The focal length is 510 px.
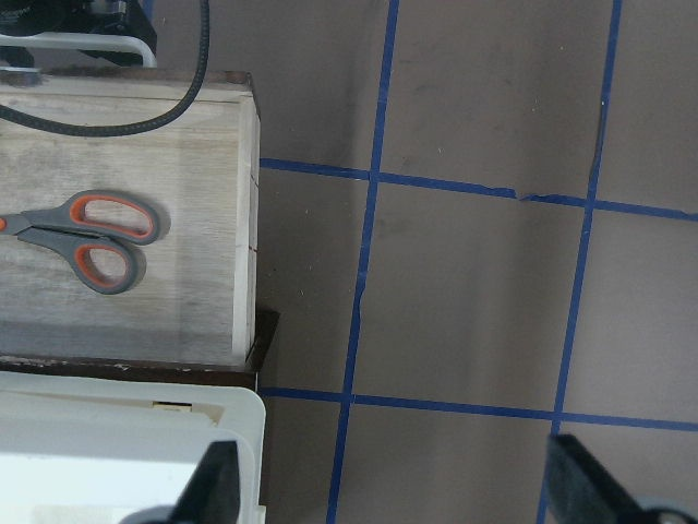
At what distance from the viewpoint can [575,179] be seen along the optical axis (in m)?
0.545

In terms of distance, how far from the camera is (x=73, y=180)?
40.0 cm

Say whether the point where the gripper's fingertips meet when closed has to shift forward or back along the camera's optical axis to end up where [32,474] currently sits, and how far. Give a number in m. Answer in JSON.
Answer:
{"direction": "forward", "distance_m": 0.059}

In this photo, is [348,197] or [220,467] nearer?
[220,467]

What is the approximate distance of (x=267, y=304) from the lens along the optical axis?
1.744 ft

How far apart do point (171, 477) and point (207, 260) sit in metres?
0.211

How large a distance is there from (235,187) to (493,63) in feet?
1.006

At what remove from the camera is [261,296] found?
1.741 ft

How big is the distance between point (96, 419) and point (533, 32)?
52.9cm

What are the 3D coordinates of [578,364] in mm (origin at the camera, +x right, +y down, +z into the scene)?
(254, 111, 563)

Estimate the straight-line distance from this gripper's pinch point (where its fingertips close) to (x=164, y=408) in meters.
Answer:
0.178

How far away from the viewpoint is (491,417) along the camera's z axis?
561mm

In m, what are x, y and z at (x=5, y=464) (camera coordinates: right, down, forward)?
(-0.150, 0.087, 0.219)

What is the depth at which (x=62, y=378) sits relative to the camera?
0.309 meters

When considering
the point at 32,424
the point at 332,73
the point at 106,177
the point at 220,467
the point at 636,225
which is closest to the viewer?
the point at 220,467

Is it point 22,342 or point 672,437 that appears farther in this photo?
point 672,437

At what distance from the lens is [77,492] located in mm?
222

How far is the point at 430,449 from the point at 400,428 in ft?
0.136

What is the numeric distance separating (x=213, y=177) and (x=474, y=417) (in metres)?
0.377

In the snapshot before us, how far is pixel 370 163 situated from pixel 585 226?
0.244 metres

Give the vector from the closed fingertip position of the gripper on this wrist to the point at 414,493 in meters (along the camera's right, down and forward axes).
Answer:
(0.060, 0.198, 0.402)

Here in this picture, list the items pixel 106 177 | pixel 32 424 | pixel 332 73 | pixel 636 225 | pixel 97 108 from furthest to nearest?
1. pixel 636 225
2. pixel 332 73
3. pixel 106 177
4. pixel 97 108
5. pixel 32 424

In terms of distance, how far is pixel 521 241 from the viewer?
546 millimetres

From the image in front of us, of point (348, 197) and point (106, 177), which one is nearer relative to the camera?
point (106, 177)

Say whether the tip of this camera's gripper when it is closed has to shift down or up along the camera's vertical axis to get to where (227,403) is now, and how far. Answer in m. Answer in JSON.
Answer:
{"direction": "down", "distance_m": 0.024}

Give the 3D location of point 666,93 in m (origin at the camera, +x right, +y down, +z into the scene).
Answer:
(0.342, -0.184, 0.545)

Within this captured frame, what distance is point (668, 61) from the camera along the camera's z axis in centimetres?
54.1
